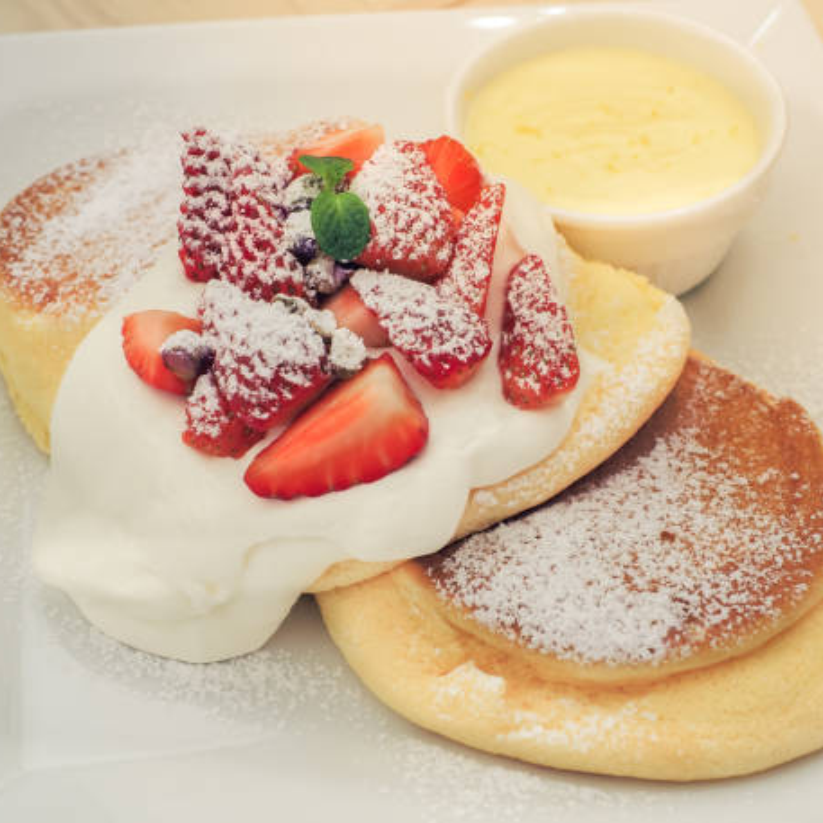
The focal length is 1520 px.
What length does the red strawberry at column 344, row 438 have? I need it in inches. 1.4 inches
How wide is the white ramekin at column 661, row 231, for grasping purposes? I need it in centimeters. 7.0 centimeters
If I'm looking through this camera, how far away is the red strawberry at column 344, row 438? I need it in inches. 11.3 inches
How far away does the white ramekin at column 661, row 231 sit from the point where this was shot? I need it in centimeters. 35.3 centimeters
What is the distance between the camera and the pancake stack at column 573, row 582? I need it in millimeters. 297 millimeters
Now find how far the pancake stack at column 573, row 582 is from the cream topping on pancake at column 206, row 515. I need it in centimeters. 7.2 centimeters
